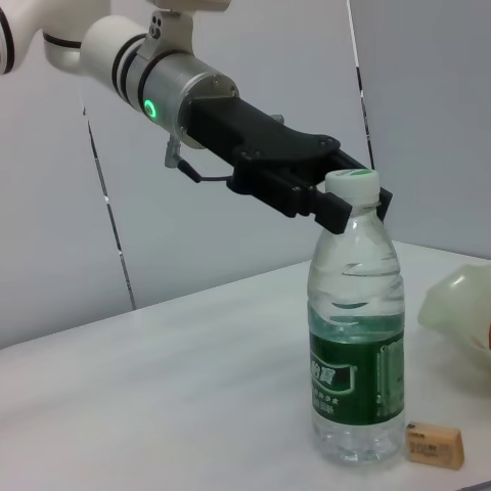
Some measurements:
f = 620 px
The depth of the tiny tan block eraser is 37.3 cm.
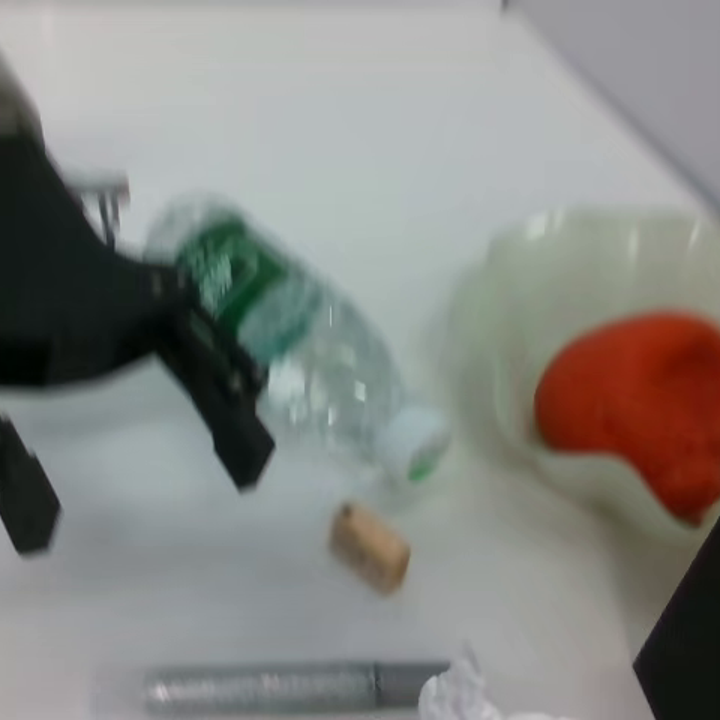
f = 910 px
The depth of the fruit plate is 48.2 cm.
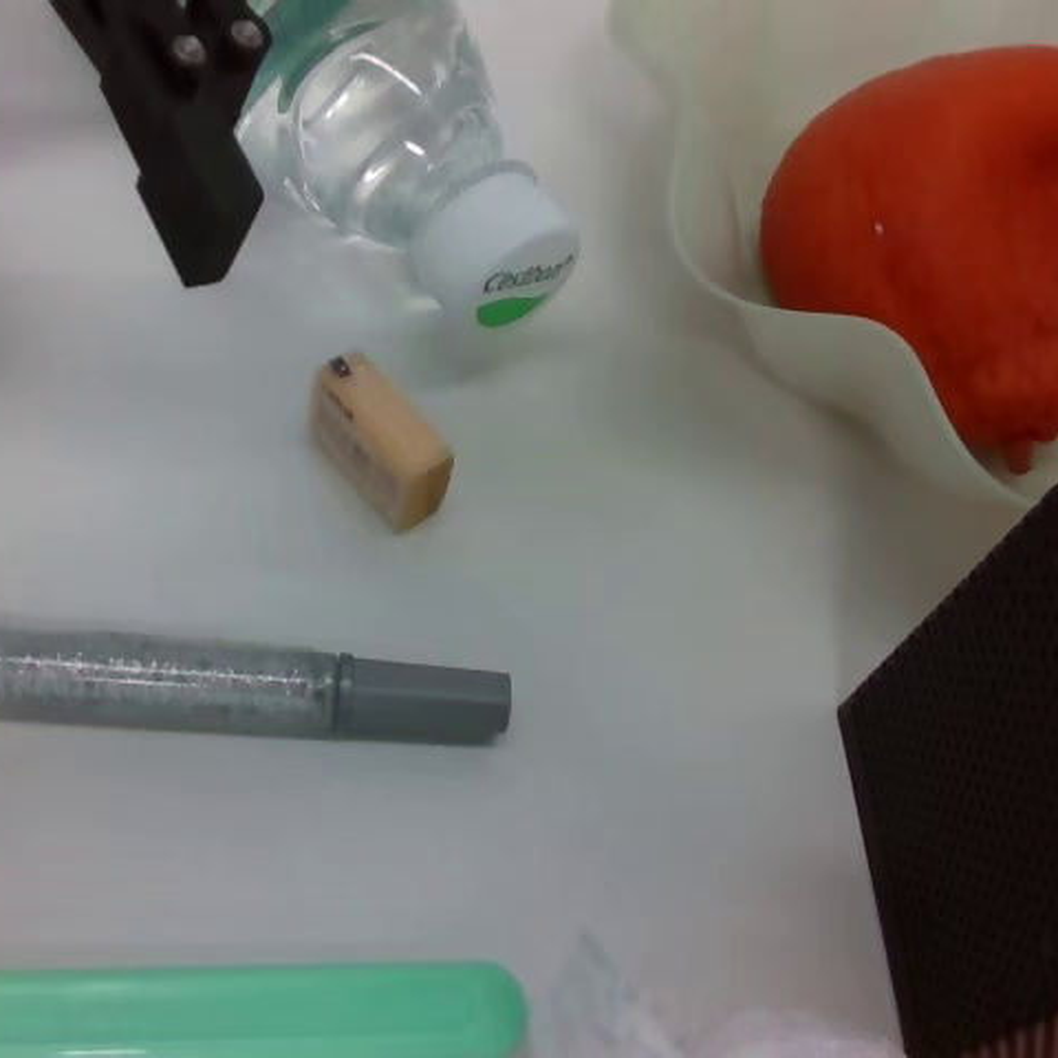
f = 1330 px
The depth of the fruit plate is 33.7 cm.
